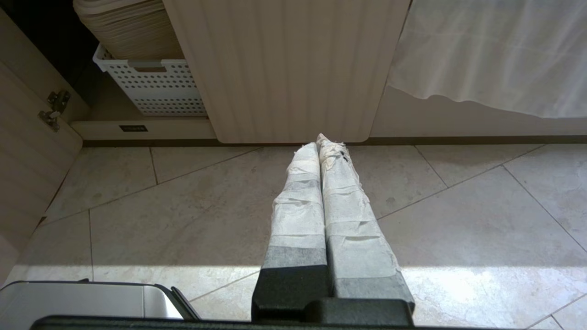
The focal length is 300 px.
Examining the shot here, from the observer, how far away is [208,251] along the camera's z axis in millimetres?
718

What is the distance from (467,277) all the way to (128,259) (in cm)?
80.3

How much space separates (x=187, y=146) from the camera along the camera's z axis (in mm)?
891

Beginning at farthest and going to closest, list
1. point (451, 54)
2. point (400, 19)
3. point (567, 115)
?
1. point (567, 115)
2. point (451, 54)
3. point (400, 19)

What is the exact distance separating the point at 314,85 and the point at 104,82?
2.361 feet

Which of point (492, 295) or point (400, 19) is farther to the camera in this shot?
point (492, 295)

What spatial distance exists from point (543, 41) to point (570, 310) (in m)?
0.57

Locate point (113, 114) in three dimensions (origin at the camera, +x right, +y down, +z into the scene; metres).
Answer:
(-0.530, -0.149, 0.852)

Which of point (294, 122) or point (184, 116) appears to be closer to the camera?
point (294, 122)

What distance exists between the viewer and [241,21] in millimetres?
514

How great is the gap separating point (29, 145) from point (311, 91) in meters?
0.67

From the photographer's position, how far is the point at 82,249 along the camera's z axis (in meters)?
0.73

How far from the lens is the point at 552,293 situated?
64.5 cm

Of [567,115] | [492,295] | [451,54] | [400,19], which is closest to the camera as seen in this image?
[400,19]

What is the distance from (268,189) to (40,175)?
0.56m

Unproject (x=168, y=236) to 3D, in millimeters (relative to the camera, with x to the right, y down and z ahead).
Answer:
(-320, 178, 744)

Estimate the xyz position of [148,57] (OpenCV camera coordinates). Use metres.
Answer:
(-0.354, -0.260, 0.704)

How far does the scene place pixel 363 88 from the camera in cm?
64.9

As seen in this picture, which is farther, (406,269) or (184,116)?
(184,116)

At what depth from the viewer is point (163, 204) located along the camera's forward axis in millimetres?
792

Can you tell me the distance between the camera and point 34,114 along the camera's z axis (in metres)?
0.69

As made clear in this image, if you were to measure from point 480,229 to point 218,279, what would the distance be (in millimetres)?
648

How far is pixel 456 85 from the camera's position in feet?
2.11
